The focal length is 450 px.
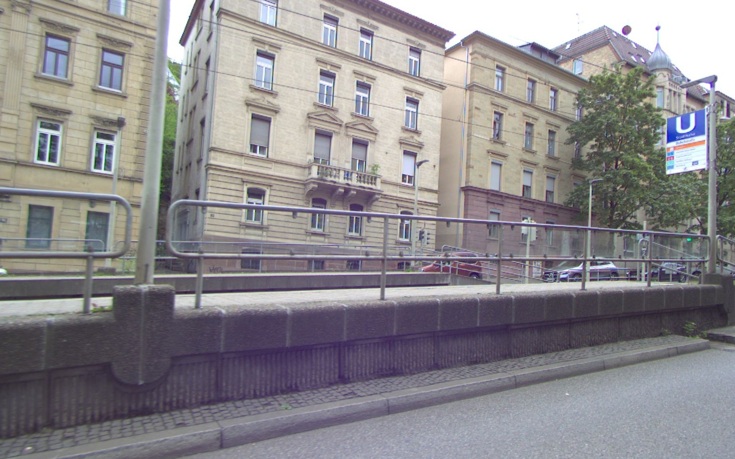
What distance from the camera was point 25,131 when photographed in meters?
18.2

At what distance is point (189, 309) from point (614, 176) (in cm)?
3589

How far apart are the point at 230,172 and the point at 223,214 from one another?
2.07 metres

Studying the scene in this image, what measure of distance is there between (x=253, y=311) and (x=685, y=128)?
9.31 m

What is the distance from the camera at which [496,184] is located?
108 feet

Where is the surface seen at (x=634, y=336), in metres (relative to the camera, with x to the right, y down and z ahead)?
(4.16, 1.61, 7.14)

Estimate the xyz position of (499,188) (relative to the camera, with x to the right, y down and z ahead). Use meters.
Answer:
(9.41, -2.80, 32.91)

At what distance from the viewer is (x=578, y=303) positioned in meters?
6.36

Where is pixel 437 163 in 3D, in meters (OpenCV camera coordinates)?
(5.18, -4.69, 34.05)

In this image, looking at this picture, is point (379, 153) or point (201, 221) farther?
point (379, 153)

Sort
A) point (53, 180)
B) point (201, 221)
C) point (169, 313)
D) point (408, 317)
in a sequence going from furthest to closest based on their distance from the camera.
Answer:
point (201, 221)
point (53, 180)
point (408, 317)
point (169, 313)

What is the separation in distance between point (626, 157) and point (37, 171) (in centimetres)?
3304

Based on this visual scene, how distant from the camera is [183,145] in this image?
93.7 ft

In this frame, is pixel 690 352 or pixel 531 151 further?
pixel 531 151

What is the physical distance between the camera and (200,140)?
24.0 meters

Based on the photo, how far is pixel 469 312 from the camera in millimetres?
5265

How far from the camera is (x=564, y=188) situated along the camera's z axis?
121 feet

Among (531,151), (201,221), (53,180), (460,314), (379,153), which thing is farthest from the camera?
(531,151)

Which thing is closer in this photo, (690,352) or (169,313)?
(169,313)

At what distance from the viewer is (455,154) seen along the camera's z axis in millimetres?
32510

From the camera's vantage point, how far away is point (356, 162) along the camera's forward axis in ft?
89.4

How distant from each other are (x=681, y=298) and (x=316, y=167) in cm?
1880

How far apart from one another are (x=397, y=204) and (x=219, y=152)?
436 inches
